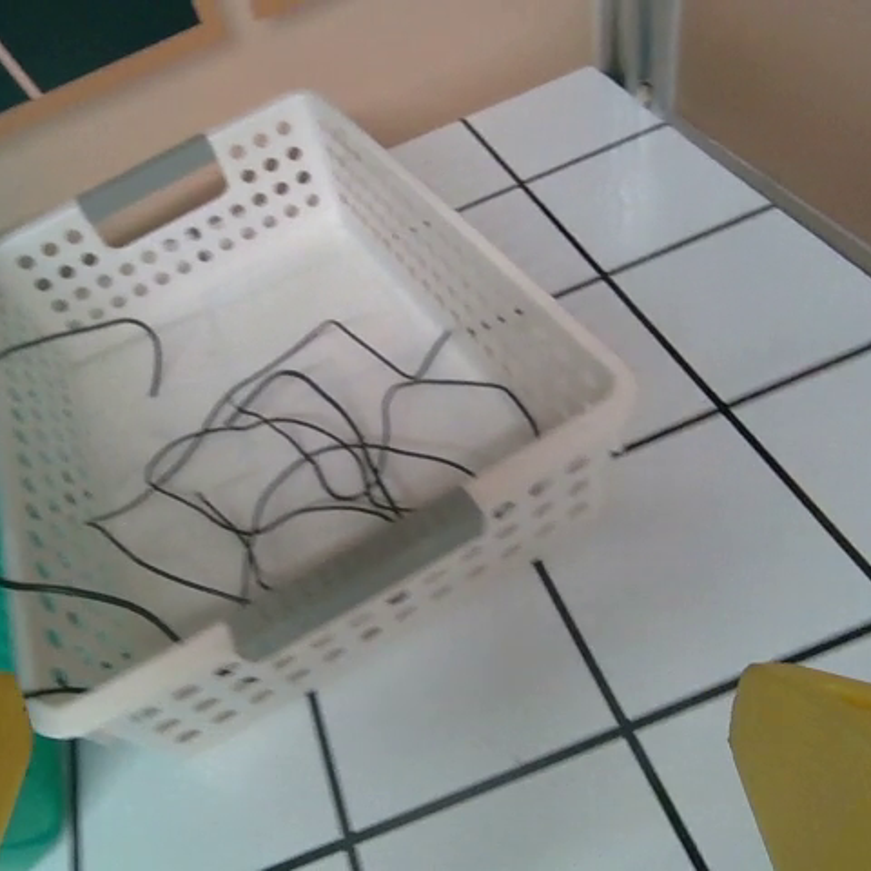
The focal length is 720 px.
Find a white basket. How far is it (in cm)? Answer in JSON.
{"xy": [320, 231], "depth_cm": 44.2}
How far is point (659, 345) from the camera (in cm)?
32.8
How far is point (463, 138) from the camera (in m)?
0.476
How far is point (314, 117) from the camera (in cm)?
39.9
